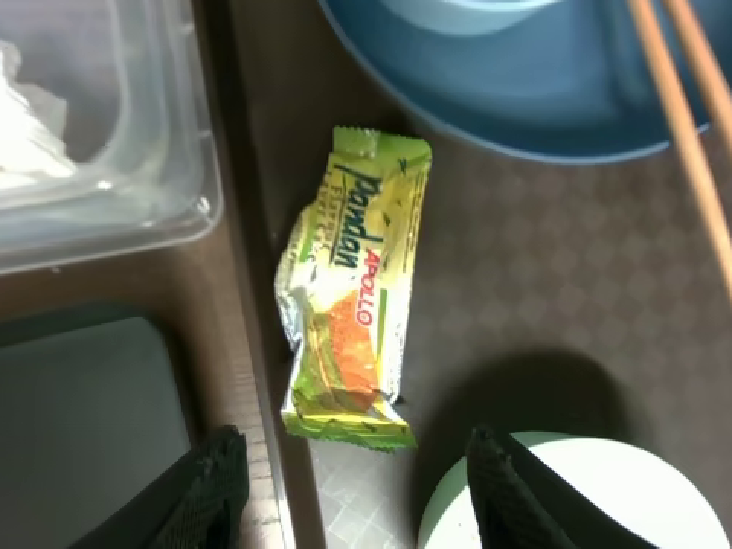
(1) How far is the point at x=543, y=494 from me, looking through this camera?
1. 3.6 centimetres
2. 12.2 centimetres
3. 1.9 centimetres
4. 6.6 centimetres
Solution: 4
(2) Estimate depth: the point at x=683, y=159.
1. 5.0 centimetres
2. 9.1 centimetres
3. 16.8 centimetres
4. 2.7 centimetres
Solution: 3
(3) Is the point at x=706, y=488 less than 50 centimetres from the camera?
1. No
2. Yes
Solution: 2
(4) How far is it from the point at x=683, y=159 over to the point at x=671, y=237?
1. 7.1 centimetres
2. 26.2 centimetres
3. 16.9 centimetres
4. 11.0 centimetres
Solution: 1
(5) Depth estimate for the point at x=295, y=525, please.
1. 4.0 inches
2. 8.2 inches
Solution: 2
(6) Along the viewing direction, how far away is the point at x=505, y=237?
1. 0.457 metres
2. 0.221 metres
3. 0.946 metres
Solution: 2
